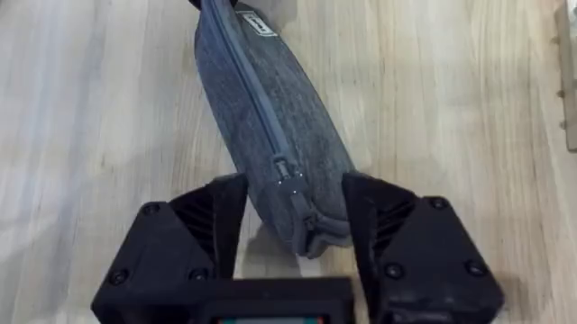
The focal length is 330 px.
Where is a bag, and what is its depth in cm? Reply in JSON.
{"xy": [287, 149], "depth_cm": 19.7}
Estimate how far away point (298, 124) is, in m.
0.213
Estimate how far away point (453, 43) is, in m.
0.293
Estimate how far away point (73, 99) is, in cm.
34.4
